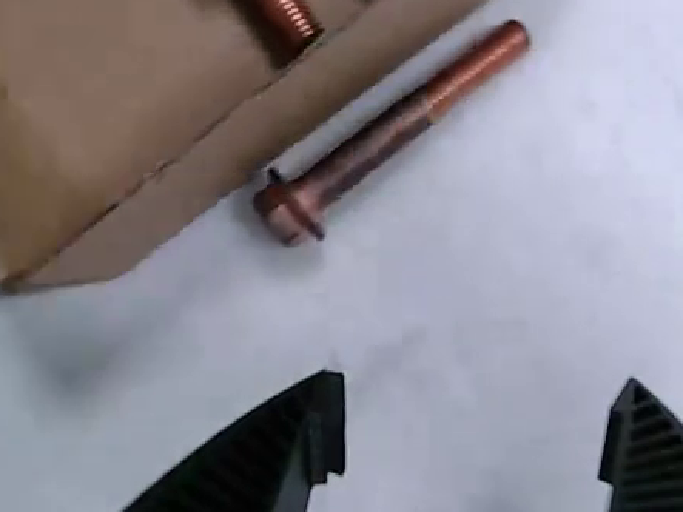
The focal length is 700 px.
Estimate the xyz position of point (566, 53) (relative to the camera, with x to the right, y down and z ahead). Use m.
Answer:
(0.050, -0.045, 0.156)

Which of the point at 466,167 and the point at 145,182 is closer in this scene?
the point at 145,182

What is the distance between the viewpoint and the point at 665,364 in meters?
0.160

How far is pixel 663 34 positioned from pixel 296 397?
0.112 metres

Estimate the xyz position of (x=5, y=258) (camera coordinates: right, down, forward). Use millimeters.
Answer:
(-61, 1, 129)

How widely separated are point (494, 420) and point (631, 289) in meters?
0.044

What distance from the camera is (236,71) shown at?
0.543ft

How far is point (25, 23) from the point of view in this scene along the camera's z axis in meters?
0.168

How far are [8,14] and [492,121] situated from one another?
0.114m

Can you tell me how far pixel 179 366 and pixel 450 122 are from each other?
87mm

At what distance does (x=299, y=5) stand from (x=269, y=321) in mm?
72

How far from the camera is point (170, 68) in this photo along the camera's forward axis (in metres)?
0.167

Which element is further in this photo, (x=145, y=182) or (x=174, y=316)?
(x=174, y=316)

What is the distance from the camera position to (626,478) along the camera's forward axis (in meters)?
0.097

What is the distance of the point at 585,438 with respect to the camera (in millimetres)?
163

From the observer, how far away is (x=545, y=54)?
157 mm

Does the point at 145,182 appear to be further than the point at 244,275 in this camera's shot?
No

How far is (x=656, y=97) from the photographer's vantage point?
0.507 feet

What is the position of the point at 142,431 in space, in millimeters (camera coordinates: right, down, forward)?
(-49, 43, 173)

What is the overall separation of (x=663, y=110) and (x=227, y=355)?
0.376 ft

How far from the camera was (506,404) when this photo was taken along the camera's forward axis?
0.163 m
